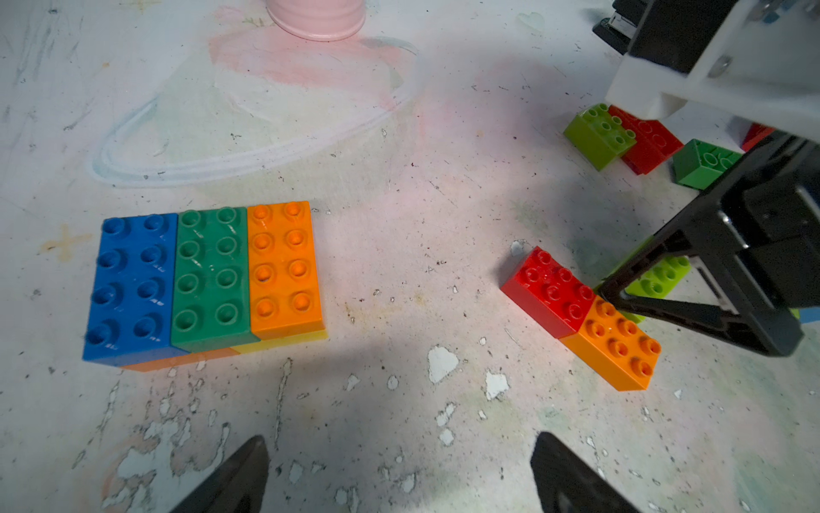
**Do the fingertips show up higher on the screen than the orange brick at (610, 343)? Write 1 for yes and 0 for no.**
0

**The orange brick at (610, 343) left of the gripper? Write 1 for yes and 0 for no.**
0

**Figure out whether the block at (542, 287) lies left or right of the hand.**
right

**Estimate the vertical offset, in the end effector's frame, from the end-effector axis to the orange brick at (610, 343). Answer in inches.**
down: 0.9 inches

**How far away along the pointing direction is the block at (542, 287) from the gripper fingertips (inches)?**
3.7 inches

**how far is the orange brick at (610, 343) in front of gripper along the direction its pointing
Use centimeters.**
7.3 centimeters

